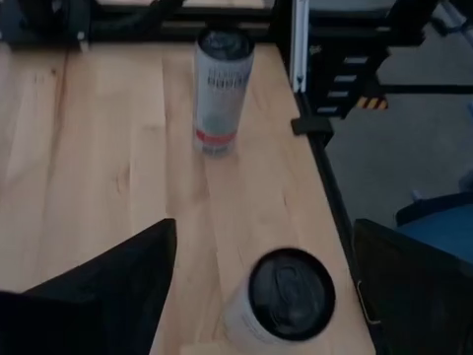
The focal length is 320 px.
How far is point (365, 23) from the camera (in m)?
0.586
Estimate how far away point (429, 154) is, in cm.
158.1
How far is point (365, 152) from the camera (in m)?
1.528
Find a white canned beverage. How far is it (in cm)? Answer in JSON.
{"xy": [224, 48], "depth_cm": 28.9}
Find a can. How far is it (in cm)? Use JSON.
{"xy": [279, 310], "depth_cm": 18.3}
